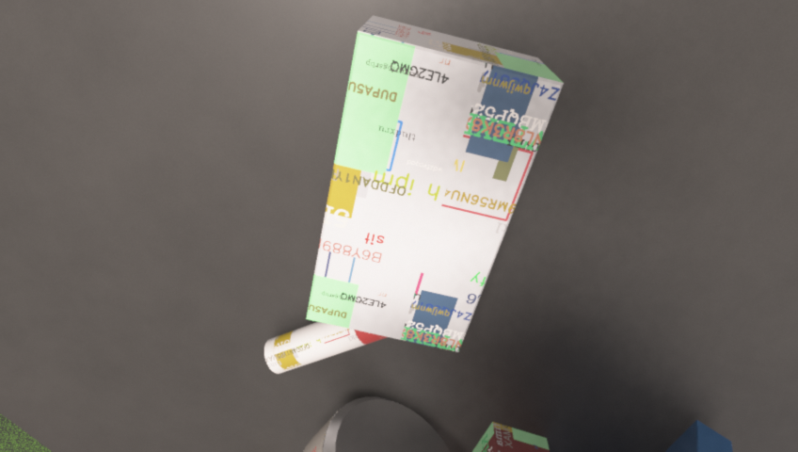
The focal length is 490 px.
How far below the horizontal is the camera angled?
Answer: 61°
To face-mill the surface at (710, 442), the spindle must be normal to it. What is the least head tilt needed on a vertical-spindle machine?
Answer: 90°
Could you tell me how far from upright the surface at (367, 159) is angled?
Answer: 90°
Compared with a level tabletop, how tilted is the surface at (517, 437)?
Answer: 90°
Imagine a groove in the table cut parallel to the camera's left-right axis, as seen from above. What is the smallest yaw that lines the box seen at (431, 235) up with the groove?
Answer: 77°
